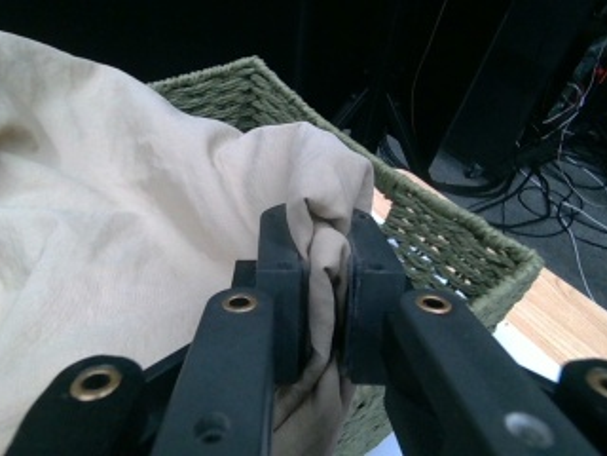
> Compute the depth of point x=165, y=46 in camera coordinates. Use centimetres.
Its depth is about 91 cm.
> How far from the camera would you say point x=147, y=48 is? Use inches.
35 in or so.
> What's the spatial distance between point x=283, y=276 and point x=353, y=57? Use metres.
I'd say 1.32 m.
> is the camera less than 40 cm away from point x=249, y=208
Yep
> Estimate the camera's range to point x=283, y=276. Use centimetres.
The depth is 8 cm.
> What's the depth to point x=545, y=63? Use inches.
I'd estimate 47 in.
